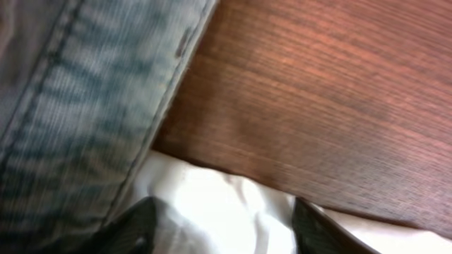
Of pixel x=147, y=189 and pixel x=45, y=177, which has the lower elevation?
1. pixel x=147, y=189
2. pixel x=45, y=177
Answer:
1. pixel x=147, y=189
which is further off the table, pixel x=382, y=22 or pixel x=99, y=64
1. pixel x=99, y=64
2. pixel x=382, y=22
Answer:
1. pixel x=99, y=64
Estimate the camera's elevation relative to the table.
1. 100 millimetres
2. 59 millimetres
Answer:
1. 100 millimetres
